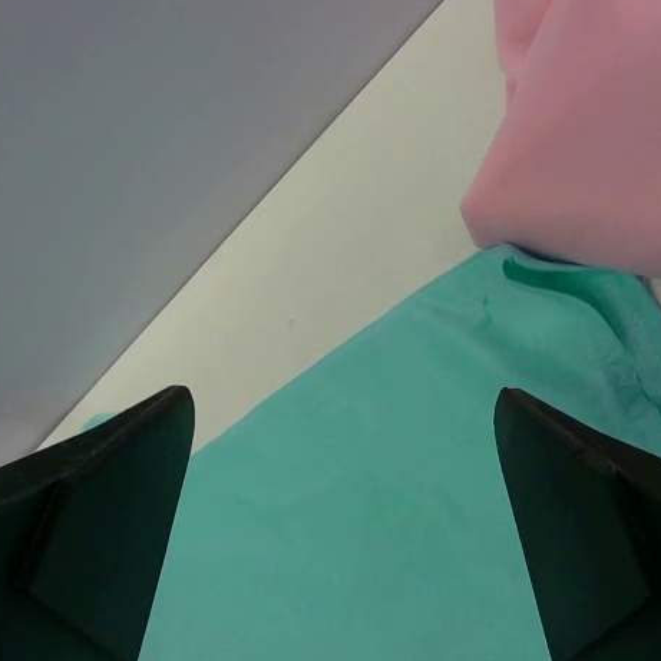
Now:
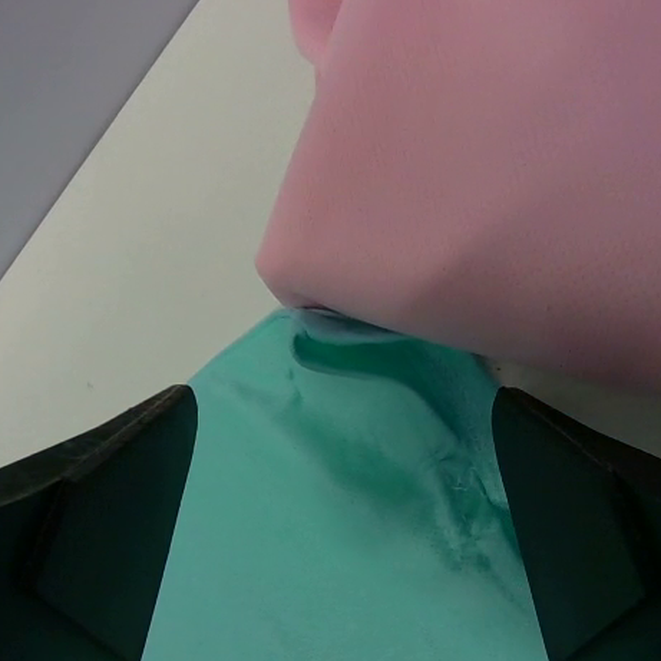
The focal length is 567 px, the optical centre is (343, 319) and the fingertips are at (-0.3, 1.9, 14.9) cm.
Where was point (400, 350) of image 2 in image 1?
[582, 276]
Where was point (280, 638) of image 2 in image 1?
[450, 508]
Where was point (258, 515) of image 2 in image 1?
[445, 410]
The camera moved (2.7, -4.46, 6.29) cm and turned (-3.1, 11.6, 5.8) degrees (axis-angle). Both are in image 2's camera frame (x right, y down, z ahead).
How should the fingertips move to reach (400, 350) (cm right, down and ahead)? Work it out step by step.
Match in image 1: (582, 276)
Lens distortion: small
With the camera's turn undone = (582, 276) rotated by (3.1, -11.6, -5.8) degrees = (450, 231)
Parallax in y = 231 - 350 = -119 px
Pixels from centre = 231 - 319 = -88 px
Depth = (focal length × move down - pixels from centre × move ahead) / parallax = (567 × (-4.46) - (-88) × 6.29) / (-119) = (-2528.82 - (-553.52)) / (-119) = -1975.3 / (-119) = 16.6 cm
Right of the camera = (x - centre x) × depth / focal length = (400 - 343) × 16.6 / 567 = 1.7 cm
Down from the camera = (y - centre y) × depth / focal length = (350 - 319) × 16.6 / 567 = 0.9 cm
Offset = (right, down, depth) - fingertips = (1.7, 0.9, 16.6) - (-0.3, 1.9, 14.9) = (2.0, -1.0, 1.7) cm
Would closing now pinch that exact spot? no
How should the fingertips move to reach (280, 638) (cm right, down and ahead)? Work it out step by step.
Match in image 1: (450, 508)
Lens distortion: small
With the camera's turn undone = (450, 508) rotated by (3.1, -11.6, -5.8) degrees = (350, 465)
Parallax in y = 465 - 638 = -173 px
Pixels from centre = 465 - 319 = 146 px
Depth = (focal length × move down - pixels from centre × move ahead) / parallax = (567 × (-4.46) - 146 × 6.29) / (-173) = (-2528.82 - 918.34) / (-173) = -3447.16 / (-173) = 19.9 cm
Right of the camera ≈ -2.3 cm
Down from the camera ≈ 11.4 cm
Offset = (right, down, depth) - fingertips = (-2.3, 11.4, 19.9) - (-0.3, 1.9, 14.9) = (-2.0, 9.5, 5.0) cm
Would closing now pinch that exact spot? no
